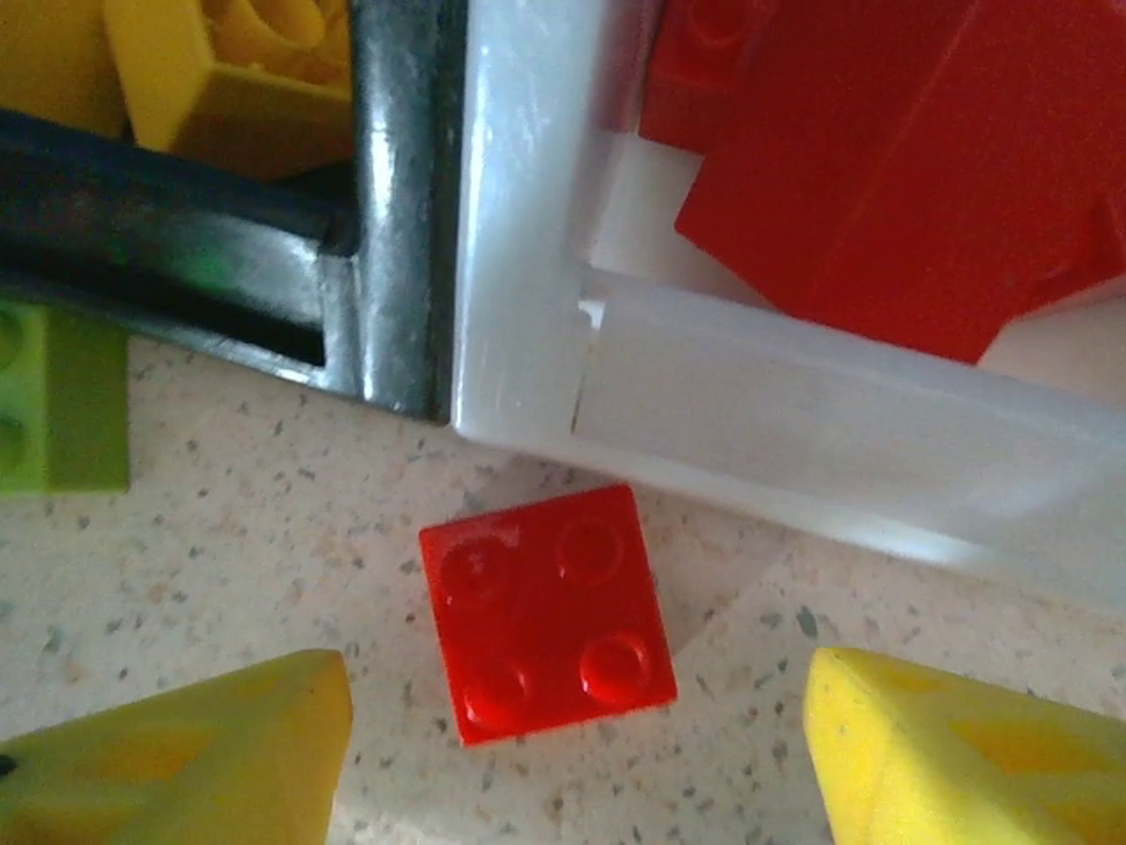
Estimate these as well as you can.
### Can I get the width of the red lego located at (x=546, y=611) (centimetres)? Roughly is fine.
3

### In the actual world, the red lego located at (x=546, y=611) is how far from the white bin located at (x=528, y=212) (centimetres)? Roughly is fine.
5

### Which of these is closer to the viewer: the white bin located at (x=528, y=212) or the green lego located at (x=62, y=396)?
white bin

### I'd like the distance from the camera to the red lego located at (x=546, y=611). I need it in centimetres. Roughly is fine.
9

